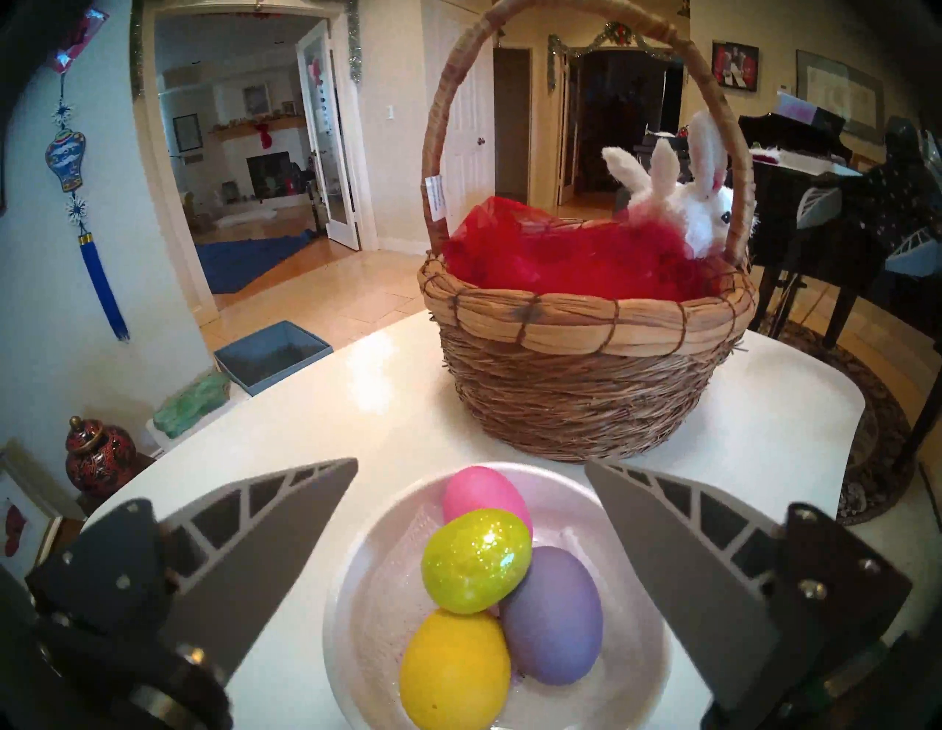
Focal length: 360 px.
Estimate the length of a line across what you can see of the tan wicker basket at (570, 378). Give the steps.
Actual span ≈ 22.7 cm
Opposite edges: (428, 230), (749, 230)
Apparent span = 749 − 428 = 321 px
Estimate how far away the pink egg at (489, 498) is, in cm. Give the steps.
Actual span ≈ 3.8 cm
Opposite edges: (445, 491), (525, 504)
Apparent span = √((525 − 445)² + (504 − 491)²) = 81 px
Depth = focal length × actual span ÷ apparent span = 360 × 3.8 ÷ 81 = 16.9 cm
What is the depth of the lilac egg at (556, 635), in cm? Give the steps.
Actual span ≈ 5.2 cm
Opposite edges: (534, 548), (569, 683)
Apparent span = √((569 − 534)² + (683 − 548)²) = 139 px
Depth = focal length × actual span ÷ apparent span = 360 × 5.2 ÷ 139 = 13.5 cm
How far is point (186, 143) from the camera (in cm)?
376.9
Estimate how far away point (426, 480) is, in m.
0.181
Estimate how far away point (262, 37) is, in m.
2.854
